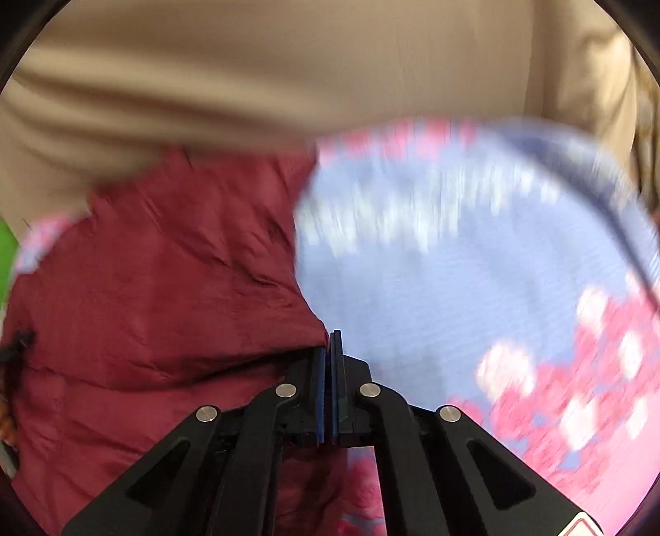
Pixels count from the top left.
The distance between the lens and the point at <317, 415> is 2.7 inches.
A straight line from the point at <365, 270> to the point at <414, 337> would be 2.2 inches long.
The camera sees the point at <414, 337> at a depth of 5.4 inches.
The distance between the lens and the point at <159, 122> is 9.1 inches.
